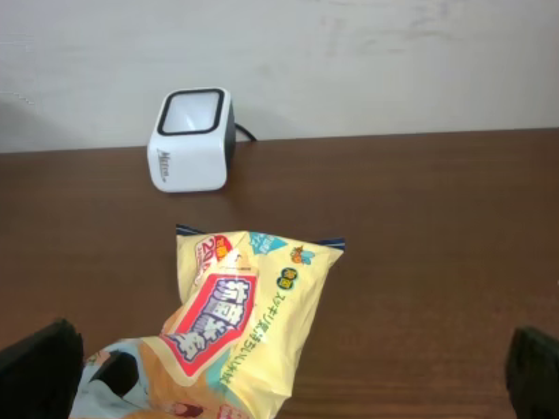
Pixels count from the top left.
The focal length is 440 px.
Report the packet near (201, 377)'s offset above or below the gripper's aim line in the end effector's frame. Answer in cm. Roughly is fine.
13 cm down.
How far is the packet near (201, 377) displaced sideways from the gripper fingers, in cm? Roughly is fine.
5 cm to the left.
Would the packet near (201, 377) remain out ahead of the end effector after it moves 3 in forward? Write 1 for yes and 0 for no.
1
